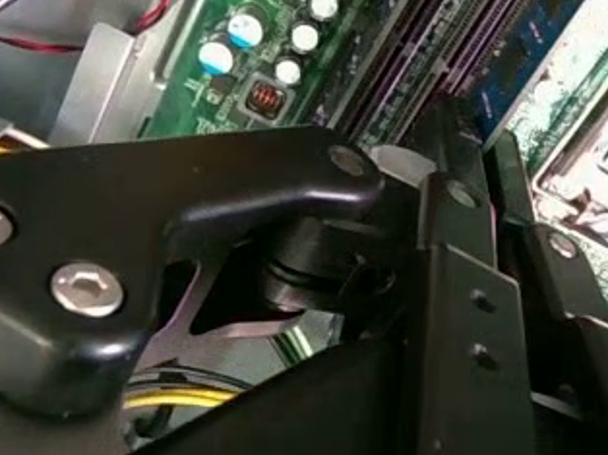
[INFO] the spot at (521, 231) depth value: 135 millimeters
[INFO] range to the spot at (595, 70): 174 millimeters
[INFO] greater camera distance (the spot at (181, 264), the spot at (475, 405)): The spot at (181, 264)
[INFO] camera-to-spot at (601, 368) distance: 92 millimeters
